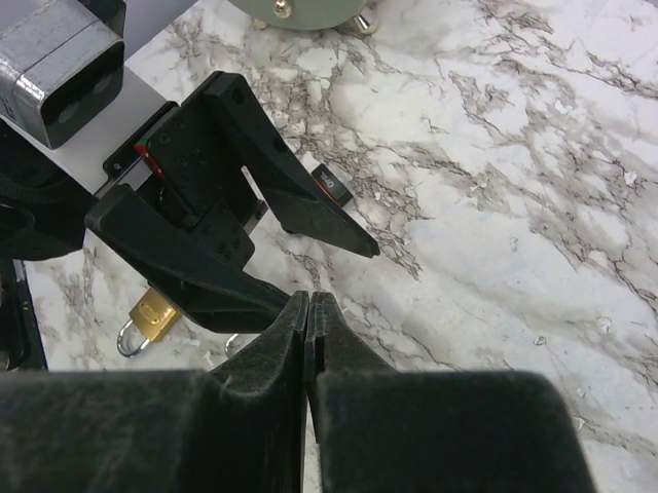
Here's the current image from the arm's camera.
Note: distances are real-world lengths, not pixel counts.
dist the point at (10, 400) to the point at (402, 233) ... 0.346 m
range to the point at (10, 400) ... 0.033 m
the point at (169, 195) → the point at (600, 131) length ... 0.347 m
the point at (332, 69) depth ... 0.464 m
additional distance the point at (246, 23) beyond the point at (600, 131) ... 0.206 m
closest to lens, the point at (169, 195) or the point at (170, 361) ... the point at (169, 195)
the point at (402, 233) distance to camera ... 0.365 m
